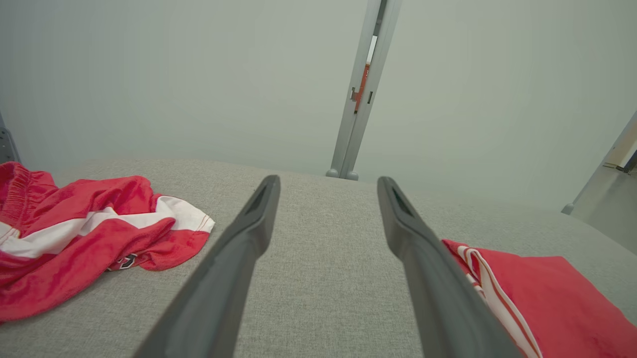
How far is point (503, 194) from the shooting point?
2.899 feet

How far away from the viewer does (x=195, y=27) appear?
587mm

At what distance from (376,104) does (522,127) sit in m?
0.50

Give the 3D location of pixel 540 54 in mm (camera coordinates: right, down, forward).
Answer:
(640, -335, 667)

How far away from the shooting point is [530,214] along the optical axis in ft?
1.61

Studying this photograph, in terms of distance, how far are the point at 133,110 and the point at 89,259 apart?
2.013ft

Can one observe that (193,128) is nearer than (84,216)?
No

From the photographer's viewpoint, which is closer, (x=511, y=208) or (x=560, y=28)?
(x=511, y=208)

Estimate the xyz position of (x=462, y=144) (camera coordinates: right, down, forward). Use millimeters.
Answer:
(465, -86, 778)

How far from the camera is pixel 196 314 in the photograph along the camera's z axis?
5.5 cm

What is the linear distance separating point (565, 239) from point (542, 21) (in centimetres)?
60.0

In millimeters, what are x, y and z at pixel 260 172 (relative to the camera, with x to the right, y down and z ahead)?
(-103, 2, 437)

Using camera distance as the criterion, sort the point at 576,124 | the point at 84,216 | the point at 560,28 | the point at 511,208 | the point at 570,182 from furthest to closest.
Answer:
the point at 570,182, the point at 576,124, the point at 560,28, the point at 511,208, the point at 84,216

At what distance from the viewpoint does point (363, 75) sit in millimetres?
674

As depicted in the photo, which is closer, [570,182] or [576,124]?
[576,124]

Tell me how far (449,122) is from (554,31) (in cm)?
37.1

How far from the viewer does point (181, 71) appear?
63.0cm

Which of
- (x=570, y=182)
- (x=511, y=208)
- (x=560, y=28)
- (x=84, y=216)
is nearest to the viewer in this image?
(x=84, y=216)

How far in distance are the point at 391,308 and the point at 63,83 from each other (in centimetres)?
92.4

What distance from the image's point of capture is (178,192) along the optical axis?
0.33 metres

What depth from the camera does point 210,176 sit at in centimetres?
38.7

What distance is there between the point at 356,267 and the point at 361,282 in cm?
1.9

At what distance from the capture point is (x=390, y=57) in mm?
650
